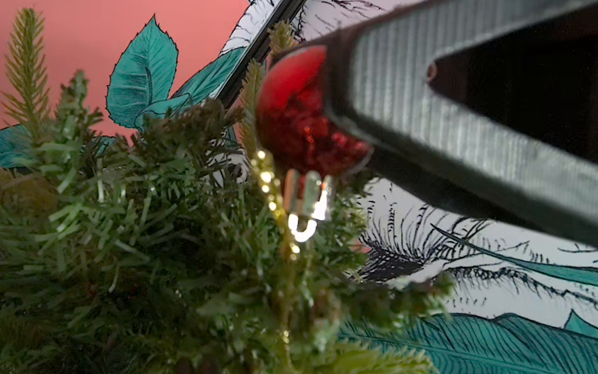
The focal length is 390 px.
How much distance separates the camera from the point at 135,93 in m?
0.650

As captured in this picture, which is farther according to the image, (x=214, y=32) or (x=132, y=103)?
(x=214, y=32)

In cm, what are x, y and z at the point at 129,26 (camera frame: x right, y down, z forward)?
(-25.5, -22.9, 53.6)

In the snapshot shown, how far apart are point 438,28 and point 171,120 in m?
0.085

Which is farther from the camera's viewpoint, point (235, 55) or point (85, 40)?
point (235, 55)

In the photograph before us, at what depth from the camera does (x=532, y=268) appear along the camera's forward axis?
2.347 feet

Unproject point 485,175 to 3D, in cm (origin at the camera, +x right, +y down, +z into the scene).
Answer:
(3.1, -0.2, 8.0)

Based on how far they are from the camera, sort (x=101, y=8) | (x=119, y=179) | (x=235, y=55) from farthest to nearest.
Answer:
(x=235, y=55) → (x=101, y=8) → (x=119, y=179)

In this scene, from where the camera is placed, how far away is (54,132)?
0.098 m

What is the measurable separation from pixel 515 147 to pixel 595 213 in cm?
1.8

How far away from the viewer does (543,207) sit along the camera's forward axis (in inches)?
3.31

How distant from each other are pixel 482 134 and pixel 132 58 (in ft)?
2.043

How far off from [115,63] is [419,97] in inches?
23.80

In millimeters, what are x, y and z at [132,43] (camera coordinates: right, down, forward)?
(-262, -213, 565)

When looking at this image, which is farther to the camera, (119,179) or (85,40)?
(85,40)

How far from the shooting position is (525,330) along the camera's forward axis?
0.731 m

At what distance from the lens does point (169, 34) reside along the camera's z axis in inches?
24.31

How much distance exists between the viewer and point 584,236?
0.294 ft

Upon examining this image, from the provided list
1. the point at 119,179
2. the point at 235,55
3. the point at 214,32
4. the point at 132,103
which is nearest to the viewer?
the point at 119,179

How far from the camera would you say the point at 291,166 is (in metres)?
0.085

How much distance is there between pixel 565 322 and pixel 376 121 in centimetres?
75.6

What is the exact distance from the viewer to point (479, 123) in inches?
3.04
